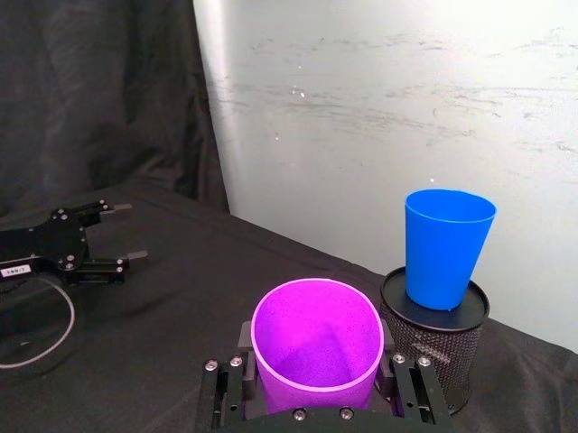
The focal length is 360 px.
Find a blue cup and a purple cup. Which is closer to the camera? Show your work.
Blue cup: pixel (440, 270), depth ≈ 25.9 cm
Purple cup: pixel (316, 328), depth ≈ 16.3 cm
Comparison: 16.3 < 25.9
Answer: purple cup
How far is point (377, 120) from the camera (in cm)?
73.3
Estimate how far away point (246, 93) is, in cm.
94.8
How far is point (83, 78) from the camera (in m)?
0.735
